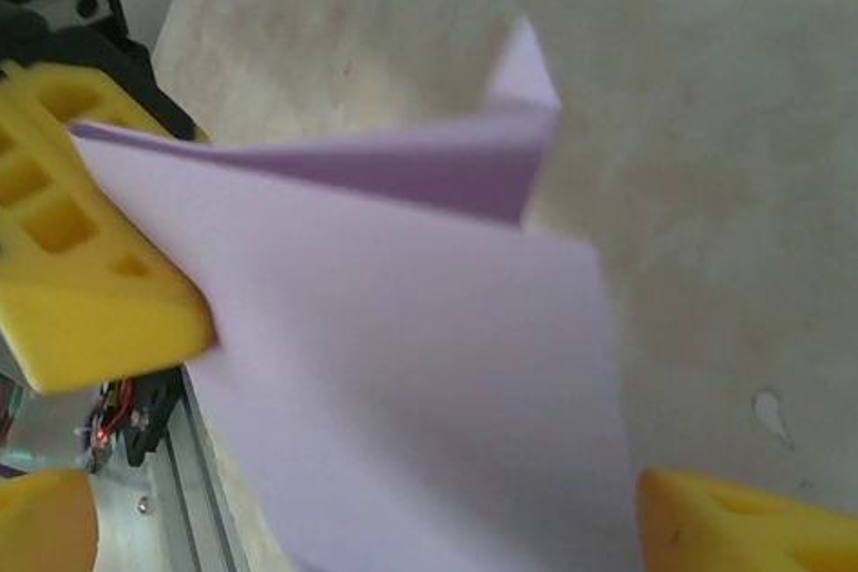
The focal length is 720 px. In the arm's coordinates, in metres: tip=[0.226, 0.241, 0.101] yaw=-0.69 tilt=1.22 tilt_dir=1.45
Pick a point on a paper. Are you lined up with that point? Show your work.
Paper: at (406, 384)
Going straight down, the gripper lands at: (456, 512)
Error right in the image ~ 0.009 m (measured in the arm's xy plane; from this camera angle, the point appears left of the landing spot)
Error up in the image ~ 0.014 m
Image right, in the arm's axes = (cos(yaw), sin(yaw)) = (cos(-0.69), sin(-0.69)) = (0.771, -0.637)
Image up, in the arm's axes = (-sin(yaw), cos(yaw)) = (0.637, 0.771)
Move = error right * image right + error up * image up = 0.009 * (0.771, -0.637) + 0.014 * (0.637, 0.771) = (0.016, 0.005) m
Goal = tip + move = (0.226, 0.241) + (0.016, 0.005) = (0.242, 0.246) m
Length of the move = sqrt(0.016**2 + 0.005**2) = 0.017 m
Lined up (within 0.02 m)? 0.017 < 0.02, so yes
